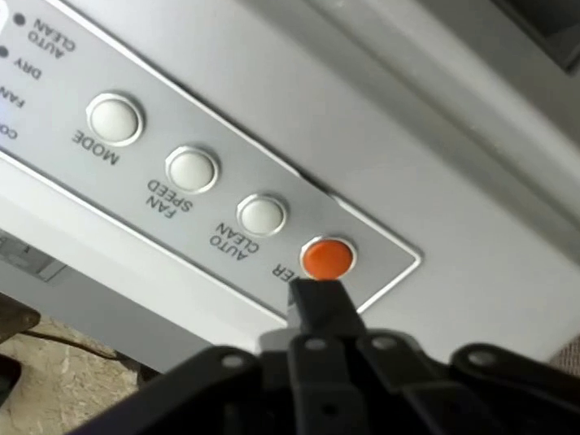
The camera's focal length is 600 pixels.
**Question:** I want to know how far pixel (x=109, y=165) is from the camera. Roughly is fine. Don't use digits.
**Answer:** seventeen centimetres

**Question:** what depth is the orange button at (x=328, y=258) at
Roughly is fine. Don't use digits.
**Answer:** nineteen centimetres

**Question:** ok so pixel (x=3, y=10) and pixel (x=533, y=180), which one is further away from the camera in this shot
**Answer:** pixel (x=533, y=180)

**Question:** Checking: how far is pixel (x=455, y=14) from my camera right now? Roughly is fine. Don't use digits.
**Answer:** eighteen centimetres

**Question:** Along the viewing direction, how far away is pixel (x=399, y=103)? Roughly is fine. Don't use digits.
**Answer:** eighteen centimetres

